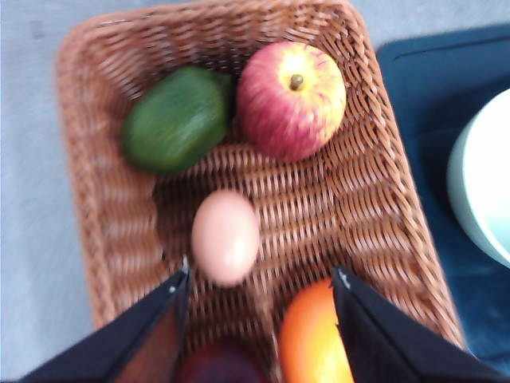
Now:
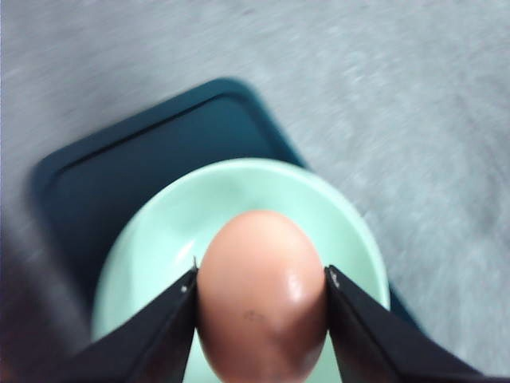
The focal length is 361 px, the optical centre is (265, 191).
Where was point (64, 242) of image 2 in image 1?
[395, 109]
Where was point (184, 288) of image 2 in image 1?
on the gripper
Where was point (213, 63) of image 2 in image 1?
out of view
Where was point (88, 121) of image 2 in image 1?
[421, 28]
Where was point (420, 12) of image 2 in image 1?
out of view
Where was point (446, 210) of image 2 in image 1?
out of view
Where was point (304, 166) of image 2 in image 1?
out of view
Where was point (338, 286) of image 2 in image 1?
on the gripper
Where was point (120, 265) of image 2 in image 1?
[476, 130]
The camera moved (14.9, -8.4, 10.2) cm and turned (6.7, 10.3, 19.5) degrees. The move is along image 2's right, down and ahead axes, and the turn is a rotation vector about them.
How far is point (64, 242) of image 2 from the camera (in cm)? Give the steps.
In image 1: (395, 109)
Lens distortion: small
Without the rotation = (395, 109) rotated by (-6.7, -10.3, -19.5) degrees = (299, 129)
Disparity in x = 299 - 64 = 235 px
Pixels from centre = 299 - 265 = 34 px
Depth = (focal length × move right - pixels from centre × move ahead) / disparity = (361 × 14.9 - 34 × 10.2) / 235 = (5378.9 - 346.8) / 235 = 5032.1 / 235 = 21.4 cm
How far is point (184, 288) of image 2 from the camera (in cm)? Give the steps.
In image 1: it moves with the camera, so can't triangulate
Estimated depth ≈ 10.8 cm
